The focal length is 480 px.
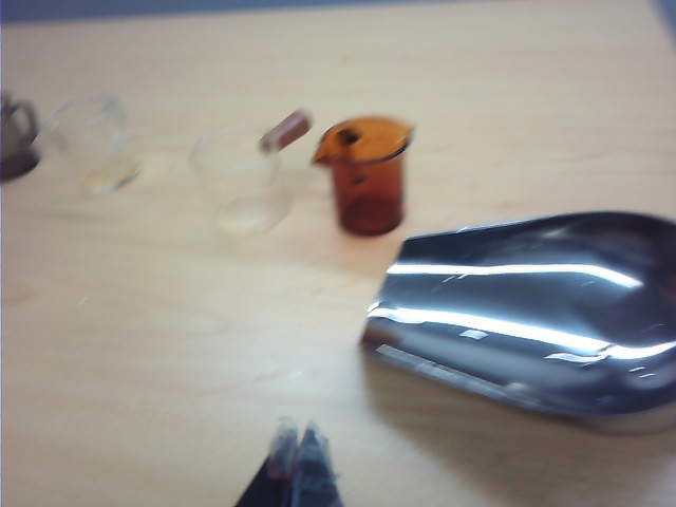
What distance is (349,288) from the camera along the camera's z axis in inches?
11.66

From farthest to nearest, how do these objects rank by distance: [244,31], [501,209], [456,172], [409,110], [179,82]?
[244,31], [179,82], [409,110], [456,172], [501,209]

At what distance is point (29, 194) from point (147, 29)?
1.412 feet

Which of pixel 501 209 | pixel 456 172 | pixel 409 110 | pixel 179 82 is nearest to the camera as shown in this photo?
pixel 501 209

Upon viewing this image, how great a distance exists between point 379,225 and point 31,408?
22.8cm

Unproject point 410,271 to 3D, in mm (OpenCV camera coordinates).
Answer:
(39, 12, 280)

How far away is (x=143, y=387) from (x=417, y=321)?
0.503 feet

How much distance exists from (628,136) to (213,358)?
350mm

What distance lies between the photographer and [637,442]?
0.21 m

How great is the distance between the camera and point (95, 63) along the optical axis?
0.66 meters

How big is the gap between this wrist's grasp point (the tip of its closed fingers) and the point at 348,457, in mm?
136

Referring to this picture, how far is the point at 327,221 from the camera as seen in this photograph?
0.35 metres

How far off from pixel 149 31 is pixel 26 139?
359 mm

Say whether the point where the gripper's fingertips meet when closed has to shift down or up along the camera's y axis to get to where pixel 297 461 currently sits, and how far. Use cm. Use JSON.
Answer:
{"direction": "down", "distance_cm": 5.9}

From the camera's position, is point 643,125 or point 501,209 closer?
point 501,209

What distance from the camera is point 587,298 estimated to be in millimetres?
241

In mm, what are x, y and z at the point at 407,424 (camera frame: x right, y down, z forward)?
(30, 81, 228)

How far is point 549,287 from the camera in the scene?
251 mm

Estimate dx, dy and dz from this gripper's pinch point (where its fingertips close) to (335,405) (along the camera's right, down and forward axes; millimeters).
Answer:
(5, 39, 144)

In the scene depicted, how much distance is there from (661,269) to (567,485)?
107 mm

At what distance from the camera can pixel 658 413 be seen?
216 millimetres

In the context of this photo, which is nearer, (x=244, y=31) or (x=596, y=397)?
(x=596, y=397)

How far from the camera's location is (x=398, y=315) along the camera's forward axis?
0.884ft

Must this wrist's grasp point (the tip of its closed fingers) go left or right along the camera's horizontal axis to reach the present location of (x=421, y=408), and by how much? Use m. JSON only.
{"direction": "right", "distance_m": 0.047}

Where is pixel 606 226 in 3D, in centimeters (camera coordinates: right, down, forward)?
(13.5, -1.3, 24.8)

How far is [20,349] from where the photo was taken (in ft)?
0.96

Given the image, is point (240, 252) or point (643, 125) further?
point (643, 125)
